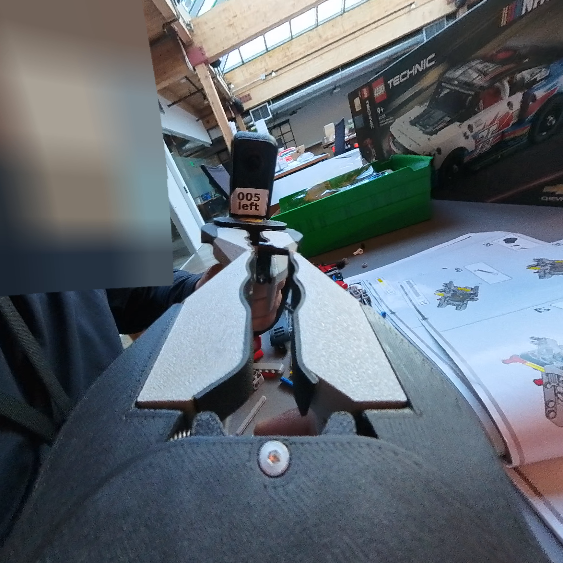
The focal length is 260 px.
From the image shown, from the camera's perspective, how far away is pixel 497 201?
0.430 metres

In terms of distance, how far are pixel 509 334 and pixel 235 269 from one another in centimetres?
18.4

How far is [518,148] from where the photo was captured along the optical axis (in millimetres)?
372

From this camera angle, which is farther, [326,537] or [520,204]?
[520,204]

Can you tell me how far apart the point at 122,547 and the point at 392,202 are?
496 millimetres

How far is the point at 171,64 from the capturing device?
407.7 centimetres

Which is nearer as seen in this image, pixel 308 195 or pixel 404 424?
pixel 404 424

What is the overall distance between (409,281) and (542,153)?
0.245m

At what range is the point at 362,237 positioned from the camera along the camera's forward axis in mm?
489

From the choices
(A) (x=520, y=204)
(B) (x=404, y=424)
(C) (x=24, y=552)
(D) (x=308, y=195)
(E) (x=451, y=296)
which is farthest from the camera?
(D) (x=308, y=195)

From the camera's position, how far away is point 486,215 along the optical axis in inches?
16.11

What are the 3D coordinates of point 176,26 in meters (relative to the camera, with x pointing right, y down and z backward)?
(-1.534, -3.729, -3.705)

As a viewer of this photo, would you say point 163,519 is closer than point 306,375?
Yes

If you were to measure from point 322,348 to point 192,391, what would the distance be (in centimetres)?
3.8

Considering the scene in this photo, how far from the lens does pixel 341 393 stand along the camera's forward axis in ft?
0.218

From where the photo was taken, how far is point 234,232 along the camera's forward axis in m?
0.213

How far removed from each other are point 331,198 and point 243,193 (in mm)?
224

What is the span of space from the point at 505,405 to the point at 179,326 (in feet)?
0.546

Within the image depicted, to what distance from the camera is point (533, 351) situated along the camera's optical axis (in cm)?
15.6

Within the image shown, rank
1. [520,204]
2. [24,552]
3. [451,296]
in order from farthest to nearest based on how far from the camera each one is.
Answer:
[520,204], [451,296], [24,552]

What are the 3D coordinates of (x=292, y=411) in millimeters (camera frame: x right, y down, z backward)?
(9, 107, -217)

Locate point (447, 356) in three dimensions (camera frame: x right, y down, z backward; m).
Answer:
(0.117, 0.053, -0.190)

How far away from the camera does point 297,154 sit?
13.653 feet
